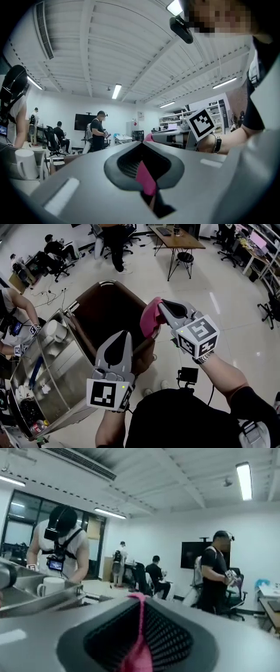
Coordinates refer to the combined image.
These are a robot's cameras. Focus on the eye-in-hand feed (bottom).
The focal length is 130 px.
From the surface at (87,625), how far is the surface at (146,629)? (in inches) 2.3 inches
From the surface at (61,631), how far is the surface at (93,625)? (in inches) 0.7 inches
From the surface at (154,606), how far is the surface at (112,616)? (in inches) 1.4 inches
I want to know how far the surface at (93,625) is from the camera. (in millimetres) 76 millimetres
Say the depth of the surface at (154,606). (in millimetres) 106 millimetres
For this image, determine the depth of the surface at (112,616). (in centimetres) 8.8 centimetres
